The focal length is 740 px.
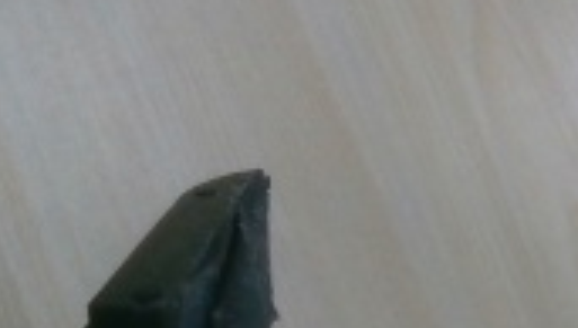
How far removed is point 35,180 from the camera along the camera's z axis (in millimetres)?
169

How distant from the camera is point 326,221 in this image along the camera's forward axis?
0.630 ft

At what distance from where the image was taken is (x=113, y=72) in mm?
184

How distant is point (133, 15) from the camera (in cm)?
19.1

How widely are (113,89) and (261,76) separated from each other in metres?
0.038

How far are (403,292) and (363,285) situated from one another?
0.040 feet

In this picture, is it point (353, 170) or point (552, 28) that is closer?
point (353, 170)

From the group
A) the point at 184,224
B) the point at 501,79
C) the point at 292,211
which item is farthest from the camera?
the point at 501,79

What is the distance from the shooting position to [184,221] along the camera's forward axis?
0.087m

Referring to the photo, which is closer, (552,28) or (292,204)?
(292,204)

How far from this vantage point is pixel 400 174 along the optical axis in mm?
205

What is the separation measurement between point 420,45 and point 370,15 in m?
0.018

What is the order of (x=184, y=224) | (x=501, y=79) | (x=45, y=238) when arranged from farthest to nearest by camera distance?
1. (x=501, y=79)
2. (x=45, y=238)
3. (x=184, y=224)

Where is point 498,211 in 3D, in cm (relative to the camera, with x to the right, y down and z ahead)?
(6.3, 1.4, 21.4)

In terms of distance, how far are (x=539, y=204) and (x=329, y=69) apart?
3.08 inches

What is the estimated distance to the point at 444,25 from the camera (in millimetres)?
229

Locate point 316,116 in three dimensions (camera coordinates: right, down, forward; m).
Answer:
(0.008, -0.013, 0.201)

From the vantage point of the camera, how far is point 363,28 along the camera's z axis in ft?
0.711

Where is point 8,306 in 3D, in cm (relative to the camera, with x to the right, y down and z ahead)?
(-5.5, 2.9, 15.9)

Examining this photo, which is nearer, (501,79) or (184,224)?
(184,224)

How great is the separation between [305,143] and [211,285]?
0.120 meters

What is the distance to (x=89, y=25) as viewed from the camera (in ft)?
0.609

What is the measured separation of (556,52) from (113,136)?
0.502ft
